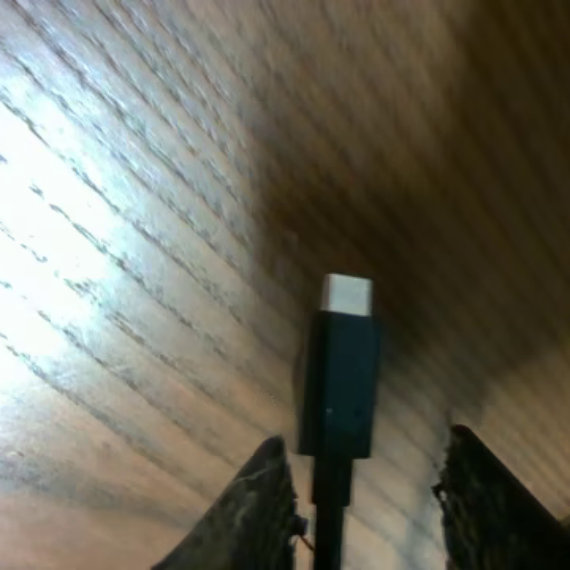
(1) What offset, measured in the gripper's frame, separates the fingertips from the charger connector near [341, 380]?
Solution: 0.1in to the left, then 0.8in up, then 0.0in forward
